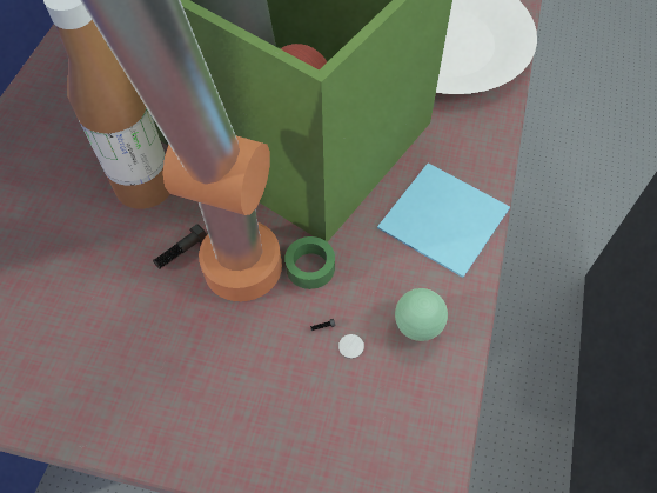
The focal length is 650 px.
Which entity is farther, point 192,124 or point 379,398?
point 379,398

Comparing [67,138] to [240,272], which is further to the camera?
[67,138]

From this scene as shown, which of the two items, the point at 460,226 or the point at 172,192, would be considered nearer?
the point at 172,192

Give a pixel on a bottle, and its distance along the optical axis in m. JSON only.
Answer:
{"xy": [108, 106], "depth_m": 0.555}

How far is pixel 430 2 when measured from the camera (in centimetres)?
55.3

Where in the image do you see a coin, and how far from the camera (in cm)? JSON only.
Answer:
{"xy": [350, 346], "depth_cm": 59.2}

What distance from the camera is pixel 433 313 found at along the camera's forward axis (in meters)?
0.561

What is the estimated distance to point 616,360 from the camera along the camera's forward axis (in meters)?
1.161

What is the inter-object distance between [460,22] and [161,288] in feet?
1.627

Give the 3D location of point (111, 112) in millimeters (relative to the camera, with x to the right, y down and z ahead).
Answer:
(-182, -112, 558)

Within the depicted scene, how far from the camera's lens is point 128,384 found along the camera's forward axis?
0.579m

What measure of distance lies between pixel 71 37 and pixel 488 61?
0.479 meters

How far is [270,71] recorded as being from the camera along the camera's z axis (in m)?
0.493

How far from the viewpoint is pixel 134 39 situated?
0.328m

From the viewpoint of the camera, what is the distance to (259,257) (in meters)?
0.600

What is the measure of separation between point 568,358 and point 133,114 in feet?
3.781

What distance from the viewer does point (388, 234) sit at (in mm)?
656

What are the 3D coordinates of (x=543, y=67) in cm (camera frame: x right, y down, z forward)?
(63.7, -52.9, 188.4)

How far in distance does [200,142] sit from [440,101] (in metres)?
0.402

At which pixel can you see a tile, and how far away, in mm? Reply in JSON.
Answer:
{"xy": [444, 219], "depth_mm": 662}
